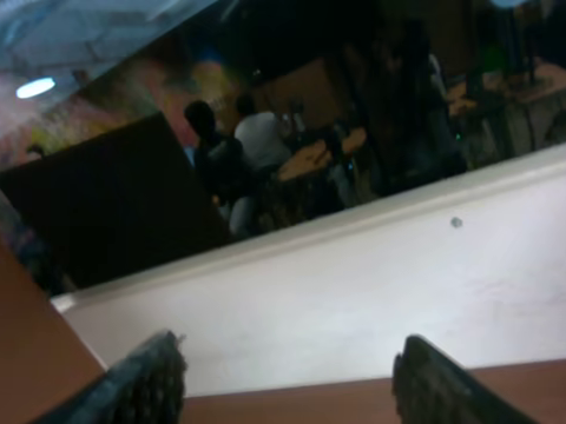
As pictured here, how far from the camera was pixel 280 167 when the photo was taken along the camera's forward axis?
0.786 meters

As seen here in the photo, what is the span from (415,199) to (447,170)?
3.18 inches

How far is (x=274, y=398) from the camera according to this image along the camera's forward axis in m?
0.929

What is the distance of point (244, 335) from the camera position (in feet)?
2.973

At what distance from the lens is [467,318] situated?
0.714 m

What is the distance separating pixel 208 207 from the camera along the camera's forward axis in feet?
2.856

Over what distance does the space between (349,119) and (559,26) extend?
34.2cm

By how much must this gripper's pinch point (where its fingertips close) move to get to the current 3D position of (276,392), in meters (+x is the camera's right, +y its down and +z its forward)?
(-0.018, 0.411, 0.847)

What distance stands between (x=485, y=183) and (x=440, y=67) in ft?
0.671

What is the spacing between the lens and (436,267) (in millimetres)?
690

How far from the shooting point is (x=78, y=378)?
3.529 feet

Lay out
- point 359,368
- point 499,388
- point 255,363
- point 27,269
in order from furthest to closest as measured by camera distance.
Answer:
1. point 27,269
2. point 255,363
3. point 359,368
4. point 499,388

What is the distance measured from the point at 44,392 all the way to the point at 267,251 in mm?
724

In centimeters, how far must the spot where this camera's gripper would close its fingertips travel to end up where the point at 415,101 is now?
64.5

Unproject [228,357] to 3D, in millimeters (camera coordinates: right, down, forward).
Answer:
(-136, 363, 956)

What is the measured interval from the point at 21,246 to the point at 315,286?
2.726 ft

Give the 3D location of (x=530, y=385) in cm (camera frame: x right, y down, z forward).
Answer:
(44.9, 31.6, 67.8)

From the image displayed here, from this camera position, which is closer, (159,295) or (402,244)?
(402,244)

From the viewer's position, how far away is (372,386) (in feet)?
2.724

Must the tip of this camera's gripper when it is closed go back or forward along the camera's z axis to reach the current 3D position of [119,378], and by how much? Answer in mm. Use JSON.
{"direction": "back", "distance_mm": 27}

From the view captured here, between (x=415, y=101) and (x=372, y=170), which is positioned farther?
(x=372, y=170)

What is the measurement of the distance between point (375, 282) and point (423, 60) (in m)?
0.409

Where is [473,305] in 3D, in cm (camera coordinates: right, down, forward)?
(35.5, 17.4, 70.0)

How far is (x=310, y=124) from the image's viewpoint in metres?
0.734

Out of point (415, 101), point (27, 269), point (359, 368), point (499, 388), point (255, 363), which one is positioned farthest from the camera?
point (27, 269)

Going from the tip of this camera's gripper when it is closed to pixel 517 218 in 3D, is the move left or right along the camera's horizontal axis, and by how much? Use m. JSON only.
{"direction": "right", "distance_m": 0.380}

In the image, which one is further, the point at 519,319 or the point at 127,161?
the point at 127,161
